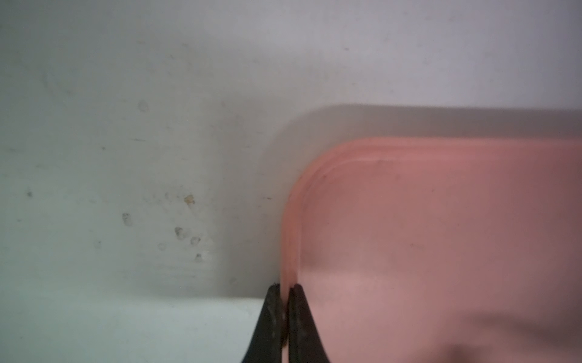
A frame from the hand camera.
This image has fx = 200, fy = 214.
depth of the point at (56,281)
[a] 8.9 cm [b] 5.0 cm
=> a
How far off is the point at (154,271) from whoever took this picture?
[a] 9.1 cm [b] 16.8 cm
=> a
What's the range from the camera to the point at (286,309)?
[a] 9.0 cm [b] 14.8 cm
=> a
What's the z-distance of the point at (128,323) from the camera?
[a] 16.4 cm [b] 9.6 cm [c] 48.3 cm [d] 28.1 cm
=> b
What depth does the camera see the point at (251,159) at?
[a] 37.9 cm [b] 17.6 cm [c] 8.2 cm [d] 3.8 cm
=> c
In this picture, how far from the camera is the point at (172,110)?
[a] 7.6 cm [b] 3.8 cm
=> a
